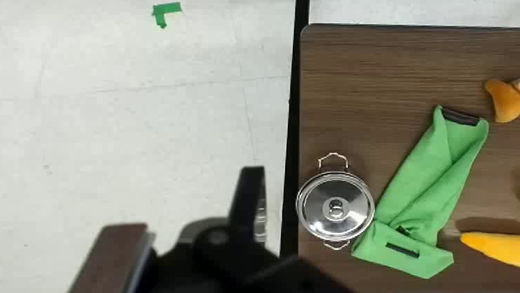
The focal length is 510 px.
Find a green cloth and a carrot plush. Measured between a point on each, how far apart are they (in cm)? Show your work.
Green cloth: pixel (395, 243), depth ~ 69.8 cm
Carrot plush: pixel (513, 249), depth ~ 70.6 cm
Gap across the image ~ 16.4 cm
Depth gap = 70.6 - 69.8 = 0.8 cm
Total distance = sqrt(gap across the image**2 + depth gap**2) = sqrt(16.4**2 + 0.8**2) = 16.4 cm
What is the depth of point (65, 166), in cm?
153.9
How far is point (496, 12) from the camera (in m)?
1.313
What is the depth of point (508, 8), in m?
1.308
